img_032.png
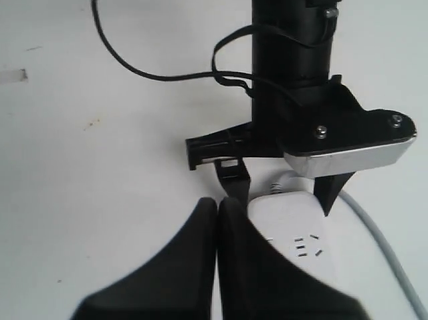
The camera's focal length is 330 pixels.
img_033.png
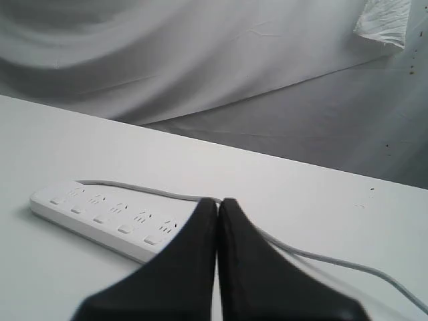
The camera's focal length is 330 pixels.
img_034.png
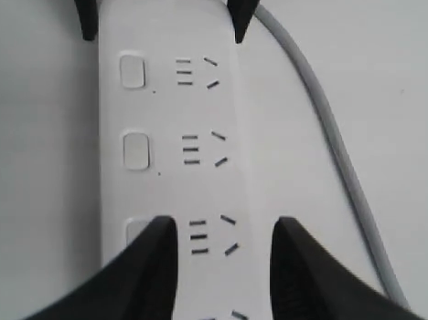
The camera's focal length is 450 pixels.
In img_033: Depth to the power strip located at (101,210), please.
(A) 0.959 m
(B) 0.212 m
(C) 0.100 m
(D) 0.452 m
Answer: (D) 0.452 m
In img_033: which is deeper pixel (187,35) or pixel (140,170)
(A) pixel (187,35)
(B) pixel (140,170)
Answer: (A) pixel (187,35)
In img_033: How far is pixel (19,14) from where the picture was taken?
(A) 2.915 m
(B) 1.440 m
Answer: (B) 1.440 m
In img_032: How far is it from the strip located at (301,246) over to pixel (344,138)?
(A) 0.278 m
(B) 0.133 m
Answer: (B) 0.133 m
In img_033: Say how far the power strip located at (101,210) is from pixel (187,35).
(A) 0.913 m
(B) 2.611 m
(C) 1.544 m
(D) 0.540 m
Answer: (A) 0.913 m
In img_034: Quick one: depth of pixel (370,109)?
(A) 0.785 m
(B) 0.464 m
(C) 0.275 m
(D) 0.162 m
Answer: (C) 0.275 m
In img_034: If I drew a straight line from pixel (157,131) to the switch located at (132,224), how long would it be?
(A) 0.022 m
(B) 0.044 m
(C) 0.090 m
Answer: (B) 0.044 m
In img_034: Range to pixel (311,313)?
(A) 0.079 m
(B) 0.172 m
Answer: (A) 0.079 m
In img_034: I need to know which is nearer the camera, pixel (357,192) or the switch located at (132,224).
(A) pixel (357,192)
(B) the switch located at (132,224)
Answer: (B) the switch located at (132,224)
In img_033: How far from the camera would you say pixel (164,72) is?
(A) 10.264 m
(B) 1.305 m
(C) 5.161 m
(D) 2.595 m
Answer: (B) 1.305 m
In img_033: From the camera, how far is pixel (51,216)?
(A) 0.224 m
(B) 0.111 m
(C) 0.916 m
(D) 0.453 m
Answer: (D) 0.453 m
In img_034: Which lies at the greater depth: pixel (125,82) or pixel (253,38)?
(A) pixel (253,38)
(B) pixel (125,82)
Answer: (A) pixel (253,38)
